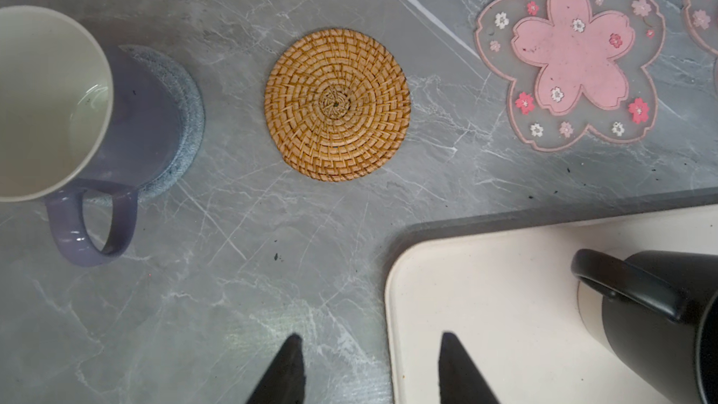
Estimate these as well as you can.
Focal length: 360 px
<question>How much reach is still needed along the approach axis to get level with the blue coaster at pixel (187, 111)?
a. 15 inches
b. 7 inches</question>
<answer>b</answer>
<question>How far left or right of the fingertips is the blue coaster at pixel (187, 111)?
a. right: 5 inches
b. left: 5 inches</question>
<answer>b</answer>
